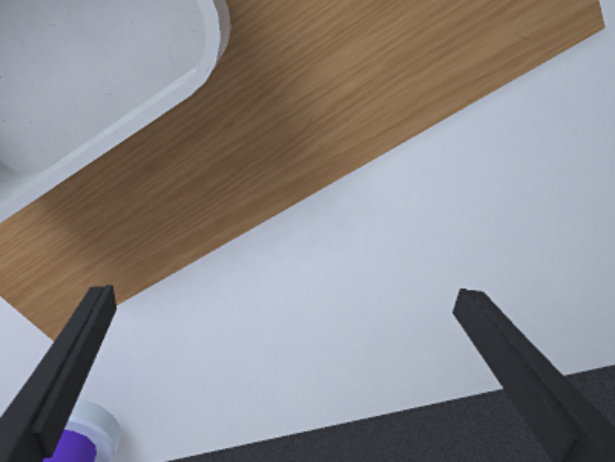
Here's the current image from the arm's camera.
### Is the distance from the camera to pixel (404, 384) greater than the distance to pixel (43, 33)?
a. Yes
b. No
a

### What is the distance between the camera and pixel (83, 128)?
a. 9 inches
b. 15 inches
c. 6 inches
a

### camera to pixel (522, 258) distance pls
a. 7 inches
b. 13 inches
b

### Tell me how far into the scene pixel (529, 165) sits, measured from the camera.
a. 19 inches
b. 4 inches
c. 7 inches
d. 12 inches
d

